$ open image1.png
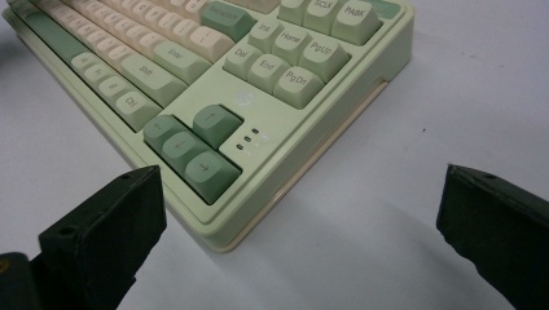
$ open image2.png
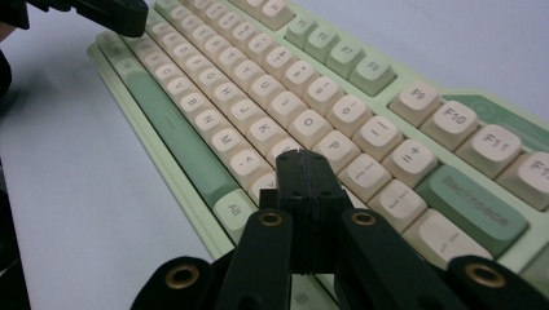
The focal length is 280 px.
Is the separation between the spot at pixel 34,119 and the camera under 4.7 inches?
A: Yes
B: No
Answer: B
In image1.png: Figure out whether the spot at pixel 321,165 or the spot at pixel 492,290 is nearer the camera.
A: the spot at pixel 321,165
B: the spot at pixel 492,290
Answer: B
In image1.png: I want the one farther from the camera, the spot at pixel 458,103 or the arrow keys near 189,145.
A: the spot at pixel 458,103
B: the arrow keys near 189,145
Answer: A
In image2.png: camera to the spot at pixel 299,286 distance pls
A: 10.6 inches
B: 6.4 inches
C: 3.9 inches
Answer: C
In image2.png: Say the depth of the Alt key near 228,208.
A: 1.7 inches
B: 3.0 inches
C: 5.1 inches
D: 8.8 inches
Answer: C
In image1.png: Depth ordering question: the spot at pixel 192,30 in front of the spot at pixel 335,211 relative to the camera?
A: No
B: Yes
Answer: A
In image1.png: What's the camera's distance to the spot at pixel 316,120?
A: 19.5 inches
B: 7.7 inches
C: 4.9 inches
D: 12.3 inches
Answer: C
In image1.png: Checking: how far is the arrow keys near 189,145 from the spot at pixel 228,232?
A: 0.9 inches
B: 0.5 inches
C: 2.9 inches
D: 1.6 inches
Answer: D
